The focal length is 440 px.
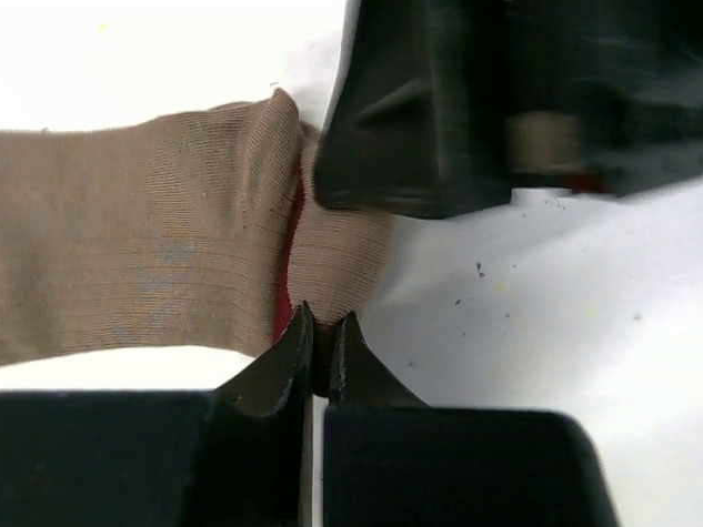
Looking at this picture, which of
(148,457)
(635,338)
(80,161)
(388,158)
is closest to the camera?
(148,457)

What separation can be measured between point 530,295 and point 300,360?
0.391 ft

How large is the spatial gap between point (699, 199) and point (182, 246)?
21.9cm

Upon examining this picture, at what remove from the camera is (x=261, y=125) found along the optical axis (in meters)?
0.155

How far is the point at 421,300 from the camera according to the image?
17.3cm

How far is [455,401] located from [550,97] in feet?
0.445

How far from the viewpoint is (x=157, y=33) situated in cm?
16.3

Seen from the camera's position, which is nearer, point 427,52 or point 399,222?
point 427,52

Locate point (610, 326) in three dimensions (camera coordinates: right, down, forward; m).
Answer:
(0.110, 0.027, 0.184)

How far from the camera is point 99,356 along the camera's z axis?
15.7 cm

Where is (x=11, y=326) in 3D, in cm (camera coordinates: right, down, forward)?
(-12.2, 2.3, 15.3)

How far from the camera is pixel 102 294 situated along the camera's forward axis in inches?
6.21

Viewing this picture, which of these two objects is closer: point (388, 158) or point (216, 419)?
point (216, 419)

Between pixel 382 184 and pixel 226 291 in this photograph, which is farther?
pixel 226 291

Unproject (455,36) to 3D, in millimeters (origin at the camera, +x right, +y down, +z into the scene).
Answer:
(18, -38, 73)

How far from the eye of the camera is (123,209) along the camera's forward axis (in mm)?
159

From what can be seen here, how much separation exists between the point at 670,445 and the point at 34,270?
265mm

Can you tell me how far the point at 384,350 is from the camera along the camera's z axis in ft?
0.560

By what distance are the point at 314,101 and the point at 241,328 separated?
92 millimetres

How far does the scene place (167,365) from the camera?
0.160m

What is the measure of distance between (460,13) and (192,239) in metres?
0.121

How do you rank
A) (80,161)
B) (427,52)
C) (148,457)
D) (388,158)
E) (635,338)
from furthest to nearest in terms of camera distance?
1. (635,338)
2. (80,161)
3. (388,158)
4. (427,52)
5. (148,457)

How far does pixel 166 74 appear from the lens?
0.163 metres
